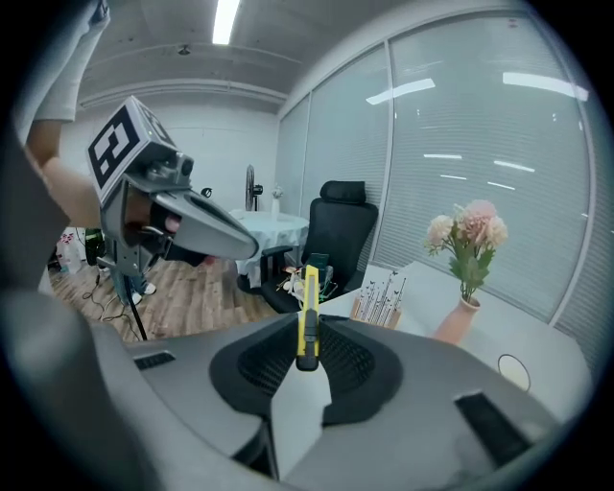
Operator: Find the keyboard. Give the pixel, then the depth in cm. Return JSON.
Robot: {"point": null, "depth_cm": null}
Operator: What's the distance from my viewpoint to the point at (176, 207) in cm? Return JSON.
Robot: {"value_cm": 9.0}
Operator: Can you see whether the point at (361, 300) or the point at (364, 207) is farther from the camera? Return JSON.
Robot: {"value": "point at (364, 207)"}
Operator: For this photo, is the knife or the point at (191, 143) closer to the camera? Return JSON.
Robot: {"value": "knife"}
